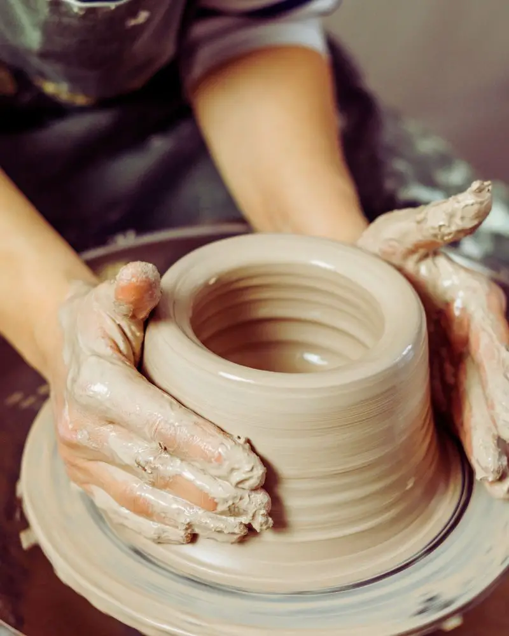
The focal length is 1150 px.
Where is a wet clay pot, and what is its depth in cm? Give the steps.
Location: (308, 407)
Edge pixels: (247, 237), (369, 578)
Span in pixels = √((369 - 247)² + (578 - 237)²) = 362 px
Actual span ≈ 20.0 cm
Depth = focal length · actual span / span in pixels = 1150 · 20.0 / 362 = 63.5 cm
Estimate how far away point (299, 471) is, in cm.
61.5
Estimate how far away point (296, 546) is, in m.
0.628
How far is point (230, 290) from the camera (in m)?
0.696
